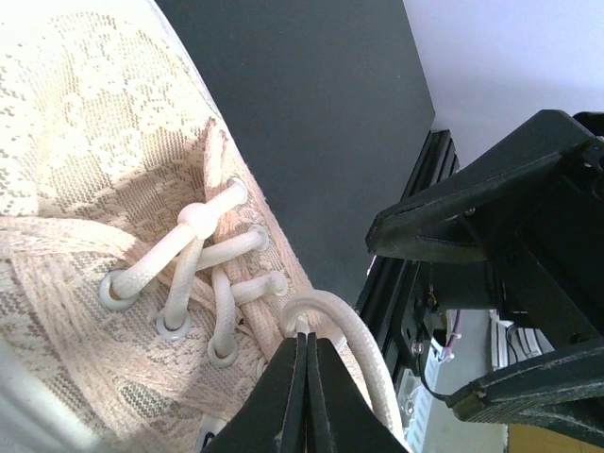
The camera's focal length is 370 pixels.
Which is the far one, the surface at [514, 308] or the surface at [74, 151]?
the surface at [514, 308]
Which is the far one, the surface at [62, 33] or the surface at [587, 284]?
the surface at [587, 284]
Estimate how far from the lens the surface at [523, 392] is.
about 8.1 centimeters
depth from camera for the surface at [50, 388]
about 7.4 centimeters
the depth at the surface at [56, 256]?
about 7.3 centimeters
